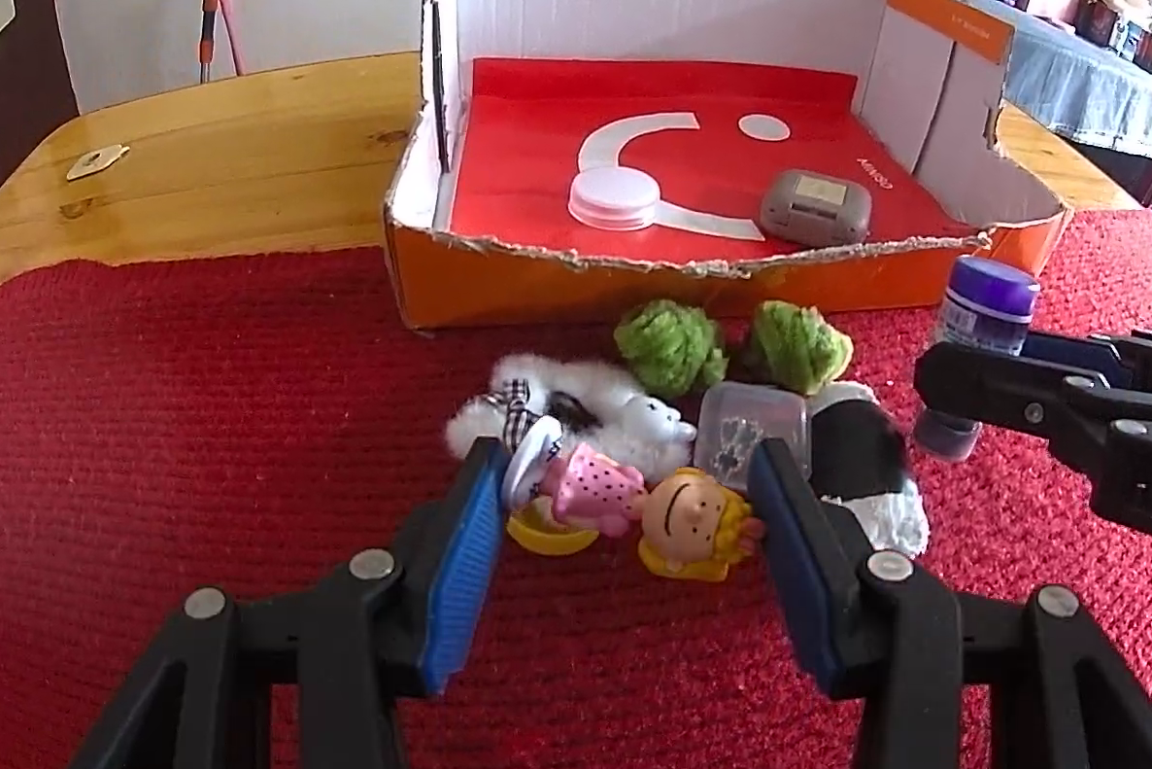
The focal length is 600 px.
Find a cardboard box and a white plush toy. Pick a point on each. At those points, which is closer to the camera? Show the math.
Cardboard box: pixel (922, 58), depth ≈ 31.1 cm
White plush toy: pixel (630, 427), depth ≈ 15.5 cm
Comparison: 15.5 < 31.1
Closer to the camera: white plush toy
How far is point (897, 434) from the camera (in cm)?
15.9
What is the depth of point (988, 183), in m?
0.267
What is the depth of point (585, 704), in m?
0.116
